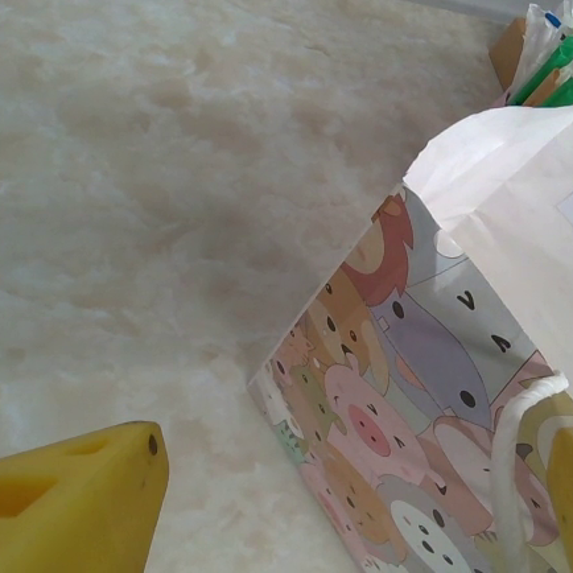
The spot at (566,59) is 22.1 centimetres above the tabletop.
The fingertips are 28.4 centimetres off the tabletop.
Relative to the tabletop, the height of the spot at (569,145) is 24.6 centimetres.
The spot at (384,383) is 19.3 centimetres above the tabletop.
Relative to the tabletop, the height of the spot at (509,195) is 20.3 centimetres.
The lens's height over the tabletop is 37.5 centimetres.
